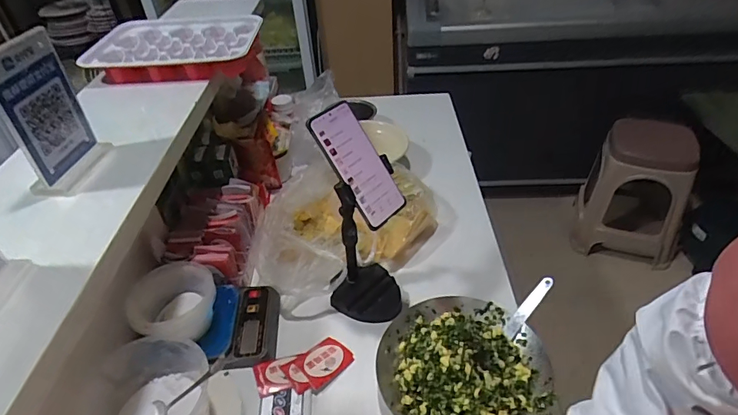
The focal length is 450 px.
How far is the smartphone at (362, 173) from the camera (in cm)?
58.3
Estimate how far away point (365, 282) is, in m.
0.618
